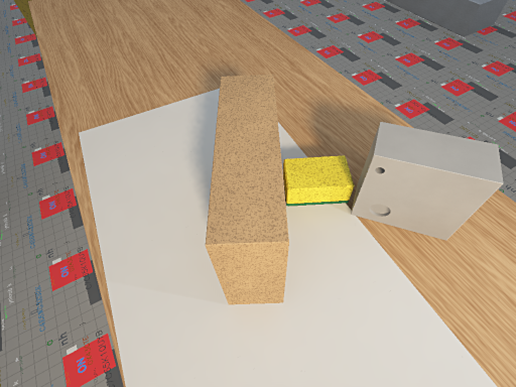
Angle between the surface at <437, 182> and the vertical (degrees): 0
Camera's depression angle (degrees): 53
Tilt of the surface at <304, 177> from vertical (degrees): 90
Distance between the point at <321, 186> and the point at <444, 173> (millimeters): 145
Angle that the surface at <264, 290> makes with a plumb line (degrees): 0
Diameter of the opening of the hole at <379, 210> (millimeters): 27
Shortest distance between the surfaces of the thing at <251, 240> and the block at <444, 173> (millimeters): 105
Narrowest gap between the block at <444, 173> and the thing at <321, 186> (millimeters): 7
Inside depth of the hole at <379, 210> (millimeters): 5
